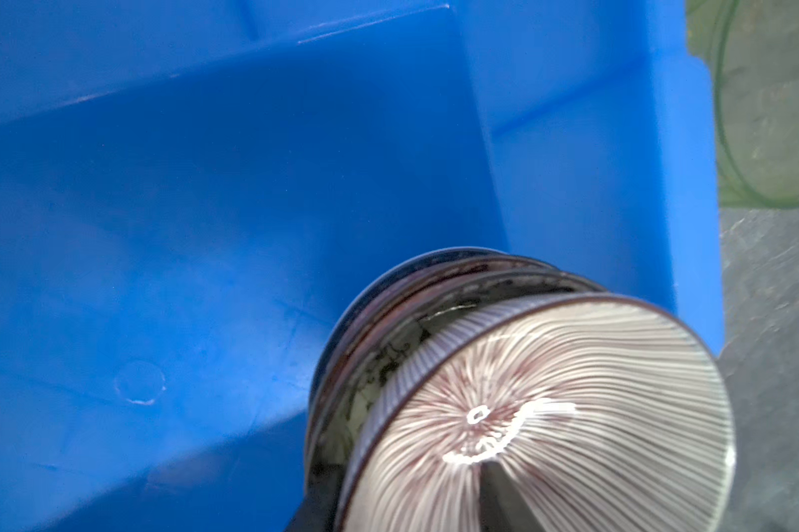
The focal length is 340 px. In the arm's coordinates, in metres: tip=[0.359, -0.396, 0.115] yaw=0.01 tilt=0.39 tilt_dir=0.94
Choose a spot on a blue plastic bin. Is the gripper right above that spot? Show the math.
Blue plastic bin: pixel (168, 202)
Spot straight below the gripper: (361, 364)
Error right in the image ≈ -0.084 m
Error up in the image ≈ 0.079 m
Image right, in the arm's axes = (cos(yaw), sin(yaw)) = (cos(0.01), sin(0.01)) = (1.000, 0.010)
Image up, in the arm's axes = (-sin(yaw), cos(yaw)) = (-0.010, 1.000)
Move = error right · image right + error up · image up = -0.084 · (1.000, 0.010) + 0.079 · (-0.010, 1.000) = (-0.085, 0.078) m
Goal = tip + move = (0.359, -0.396) + (-0.085, 0.078) = (0.274, -0.318) m
Length of the move = √((-0.085)² + 0.078²) = 0.115 m
Lined up (within 0.02 m)? 0.115 ≥ 0.02, so no
